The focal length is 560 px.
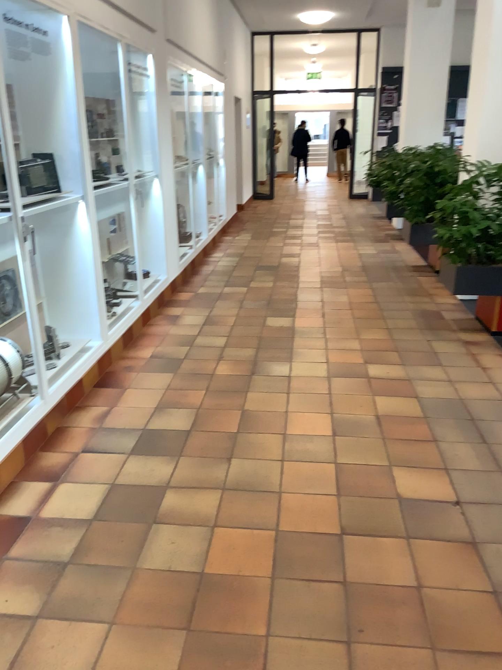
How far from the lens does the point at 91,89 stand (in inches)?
173

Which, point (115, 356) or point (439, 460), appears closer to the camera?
point (439, 460)

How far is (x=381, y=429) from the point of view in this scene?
293 centimetres

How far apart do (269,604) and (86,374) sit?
2121mm

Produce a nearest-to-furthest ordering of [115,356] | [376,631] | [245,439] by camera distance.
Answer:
1. [376,631]
2. [245,439]
3. [115,356]

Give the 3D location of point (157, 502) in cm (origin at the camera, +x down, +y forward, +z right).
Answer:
(75, 238, -40)

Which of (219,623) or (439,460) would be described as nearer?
(219,623)

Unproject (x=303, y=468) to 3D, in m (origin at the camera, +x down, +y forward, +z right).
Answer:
(0.66, 2.60, 0.25)

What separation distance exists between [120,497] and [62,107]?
7.60 feet

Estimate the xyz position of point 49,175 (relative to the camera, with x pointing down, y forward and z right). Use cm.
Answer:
(-89, 325, -117)

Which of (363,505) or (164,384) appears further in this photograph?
(164,384)

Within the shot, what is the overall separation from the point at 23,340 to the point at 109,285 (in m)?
1.79

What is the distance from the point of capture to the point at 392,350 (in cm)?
396

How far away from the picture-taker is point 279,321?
459cm

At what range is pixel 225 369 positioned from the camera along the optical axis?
12.1ft

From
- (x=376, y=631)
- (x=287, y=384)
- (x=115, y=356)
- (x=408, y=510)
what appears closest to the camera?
(x=376, y=631)

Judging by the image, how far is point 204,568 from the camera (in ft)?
6.62

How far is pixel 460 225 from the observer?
4281 mm

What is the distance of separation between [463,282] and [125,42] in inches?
125

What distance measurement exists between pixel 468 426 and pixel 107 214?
332cm

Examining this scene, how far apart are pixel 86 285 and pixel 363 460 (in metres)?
2.13

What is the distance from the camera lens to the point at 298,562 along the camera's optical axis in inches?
79.8

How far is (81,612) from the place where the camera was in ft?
6.02
